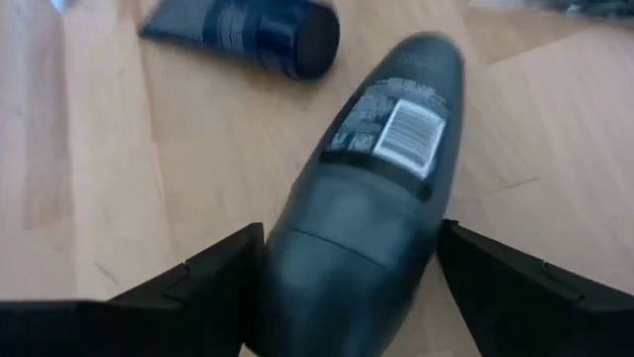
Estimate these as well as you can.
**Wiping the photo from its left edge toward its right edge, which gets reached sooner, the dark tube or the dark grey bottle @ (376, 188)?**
the dark tube

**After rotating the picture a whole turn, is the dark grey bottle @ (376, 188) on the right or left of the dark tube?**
right

